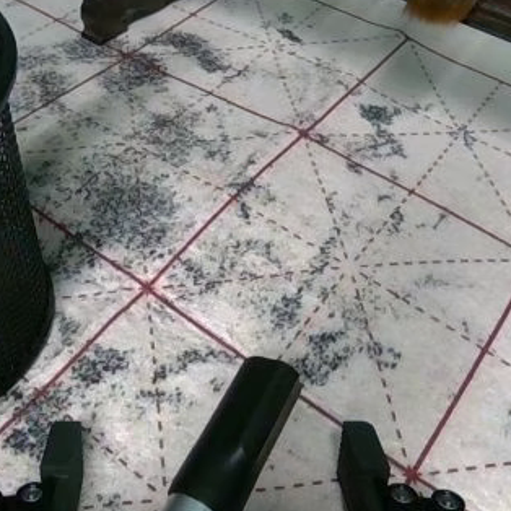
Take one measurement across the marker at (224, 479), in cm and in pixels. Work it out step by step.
True span ≈ 1.8 cm
Endpoints: (186, 461), (249, 492)
Span in pixels = √((249 − 186)² + (492 − 461)²) = 70 px
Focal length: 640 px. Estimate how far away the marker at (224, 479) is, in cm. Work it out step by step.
Distance = focal length × true span / span in pixels = 640 × 1.8 / 70 = 16.5 cm
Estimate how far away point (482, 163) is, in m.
0.261
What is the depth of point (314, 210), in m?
0.240
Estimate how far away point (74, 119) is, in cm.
27.4
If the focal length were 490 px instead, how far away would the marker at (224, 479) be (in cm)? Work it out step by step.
Distance = focal length × true span / span in pixels = 490 × 1.8 / 70 = 12.6 cm
